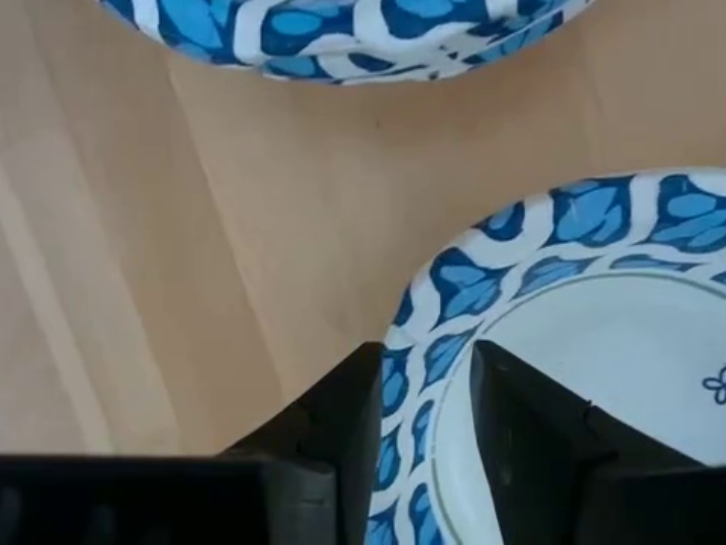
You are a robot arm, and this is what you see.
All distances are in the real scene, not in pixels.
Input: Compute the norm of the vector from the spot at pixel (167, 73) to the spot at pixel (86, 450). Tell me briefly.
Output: 15.1 cm or so.
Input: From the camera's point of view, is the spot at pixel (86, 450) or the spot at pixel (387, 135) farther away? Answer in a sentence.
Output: The spot at pixel (86, 450) is the more distant one.
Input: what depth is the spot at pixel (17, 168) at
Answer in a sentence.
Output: The depth is 19.5 cm.
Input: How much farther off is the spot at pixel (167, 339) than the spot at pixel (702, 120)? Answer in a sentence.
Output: The spot at pixel (167, 339) is farther by 4.4 cm.
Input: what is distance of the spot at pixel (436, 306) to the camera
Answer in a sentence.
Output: That's 12.6 cm.
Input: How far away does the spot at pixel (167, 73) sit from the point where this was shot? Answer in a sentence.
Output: It's 17.9 cm away.
